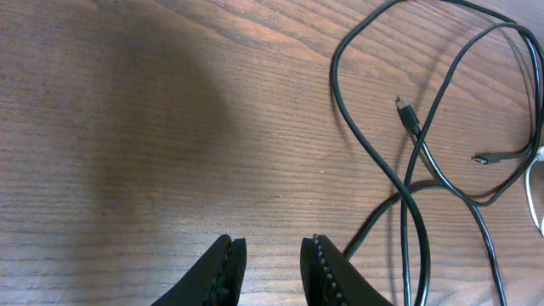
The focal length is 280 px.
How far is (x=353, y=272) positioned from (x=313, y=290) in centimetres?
2.6

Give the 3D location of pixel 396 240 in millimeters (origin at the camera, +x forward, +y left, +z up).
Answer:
(220, -98, -70)

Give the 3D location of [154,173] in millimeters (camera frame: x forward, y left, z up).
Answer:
(154, 67, -12)

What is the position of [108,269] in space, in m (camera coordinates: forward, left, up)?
(0.140, 0.085, -0.059)

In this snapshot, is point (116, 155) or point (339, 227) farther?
point (339, 227)

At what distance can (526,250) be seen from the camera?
290mm

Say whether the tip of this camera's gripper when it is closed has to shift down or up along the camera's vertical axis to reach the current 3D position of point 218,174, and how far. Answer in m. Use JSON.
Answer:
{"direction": "up", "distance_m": 0.021}

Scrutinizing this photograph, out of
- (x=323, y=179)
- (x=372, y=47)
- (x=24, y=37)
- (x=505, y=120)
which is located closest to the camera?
(x=24, y=37)

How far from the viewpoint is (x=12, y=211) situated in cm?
12.8

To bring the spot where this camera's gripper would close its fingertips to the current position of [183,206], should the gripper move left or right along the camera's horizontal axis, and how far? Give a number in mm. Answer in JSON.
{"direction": "left", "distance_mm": 51}

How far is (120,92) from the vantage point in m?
0.153

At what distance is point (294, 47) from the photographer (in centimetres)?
20.4

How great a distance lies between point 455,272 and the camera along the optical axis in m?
0.242

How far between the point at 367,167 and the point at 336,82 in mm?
71

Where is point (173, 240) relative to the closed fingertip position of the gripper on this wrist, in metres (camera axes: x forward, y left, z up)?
(0.059, 0.055, -0.015)

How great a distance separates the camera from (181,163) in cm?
16.1

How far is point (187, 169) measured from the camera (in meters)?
0.162

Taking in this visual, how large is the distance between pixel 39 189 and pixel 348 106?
0.654 feet

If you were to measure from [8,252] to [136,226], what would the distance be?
53 mm

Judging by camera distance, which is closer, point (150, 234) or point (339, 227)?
point (150, 234)

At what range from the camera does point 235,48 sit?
185 mm

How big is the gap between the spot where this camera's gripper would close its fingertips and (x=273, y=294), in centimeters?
9.5

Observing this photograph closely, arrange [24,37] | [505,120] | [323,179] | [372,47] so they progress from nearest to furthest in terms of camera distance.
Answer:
[24,37]
[323,179]
[372,47]
[505,120]

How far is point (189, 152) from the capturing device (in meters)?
0.164

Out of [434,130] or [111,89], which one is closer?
[111,89]

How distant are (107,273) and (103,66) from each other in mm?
110

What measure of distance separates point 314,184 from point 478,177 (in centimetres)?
19.1
